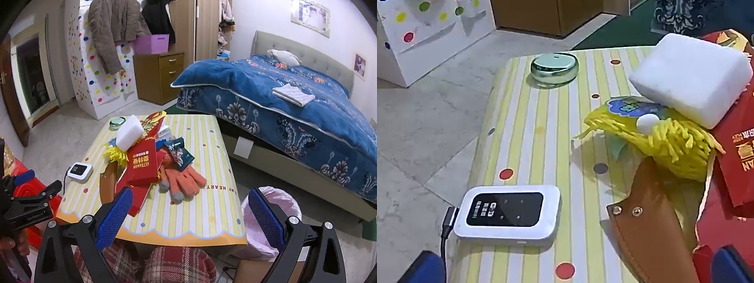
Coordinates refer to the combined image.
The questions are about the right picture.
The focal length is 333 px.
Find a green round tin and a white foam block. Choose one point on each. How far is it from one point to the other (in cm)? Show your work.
Green round tin: pixel (554, 66), depth ≈ 44.7 cm
White foam block: pixel (692, 77), depth ≈ 25.9 cm
Gap across the image ≈ 14.1 cm
Depth gap = 44.7 - 25.9 = 18.8 cm
Straight-line distance = √(gap across the image² + depth gap²) = √(14.1² + 18.8²) = 23.5 cm
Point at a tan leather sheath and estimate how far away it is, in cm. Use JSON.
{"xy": [654, 247], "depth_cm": 25.3}
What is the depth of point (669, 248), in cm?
24.9
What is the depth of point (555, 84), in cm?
45.7
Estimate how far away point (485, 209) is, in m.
0.293
